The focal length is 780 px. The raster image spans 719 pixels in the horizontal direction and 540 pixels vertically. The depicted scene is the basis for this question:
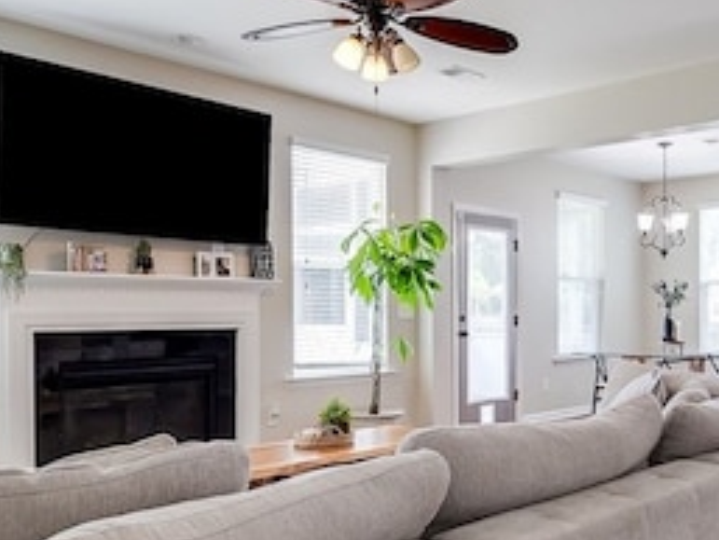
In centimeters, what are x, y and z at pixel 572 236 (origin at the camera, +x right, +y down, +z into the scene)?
(230, -36, 811)

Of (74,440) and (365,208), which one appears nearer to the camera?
(74,440)

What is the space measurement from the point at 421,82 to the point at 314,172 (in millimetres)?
1108

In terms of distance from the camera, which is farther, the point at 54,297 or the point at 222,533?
the point at 54,297

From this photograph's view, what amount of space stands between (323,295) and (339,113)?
1.36 m

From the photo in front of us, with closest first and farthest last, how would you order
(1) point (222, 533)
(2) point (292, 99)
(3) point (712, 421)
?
(1) point (222, 533) < (3) point (712, 421) < (2) point (292, 99)

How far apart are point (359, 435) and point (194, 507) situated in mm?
3312

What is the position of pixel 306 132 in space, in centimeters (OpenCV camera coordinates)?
(-31, -96, 593)

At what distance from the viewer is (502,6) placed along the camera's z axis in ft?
13.2

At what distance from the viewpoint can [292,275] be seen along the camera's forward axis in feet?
19.1

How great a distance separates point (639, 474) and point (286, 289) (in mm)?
3856

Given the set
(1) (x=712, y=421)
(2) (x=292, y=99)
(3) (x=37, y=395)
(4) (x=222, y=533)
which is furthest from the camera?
(2) (x=292, y=99)

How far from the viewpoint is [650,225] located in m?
7.78

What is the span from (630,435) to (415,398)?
14.2 ft

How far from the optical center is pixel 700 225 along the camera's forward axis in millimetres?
8197

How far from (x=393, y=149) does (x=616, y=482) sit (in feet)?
15.1

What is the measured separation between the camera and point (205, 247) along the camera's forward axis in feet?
17.8

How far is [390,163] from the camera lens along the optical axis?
6358 mm

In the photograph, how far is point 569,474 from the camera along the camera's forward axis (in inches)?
75.4

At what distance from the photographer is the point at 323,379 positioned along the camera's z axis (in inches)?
232

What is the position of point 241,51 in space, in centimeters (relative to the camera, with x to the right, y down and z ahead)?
(-62, -128, 507)

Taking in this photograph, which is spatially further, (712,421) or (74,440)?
(74,440)

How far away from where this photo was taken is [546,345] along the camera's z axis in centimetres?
764
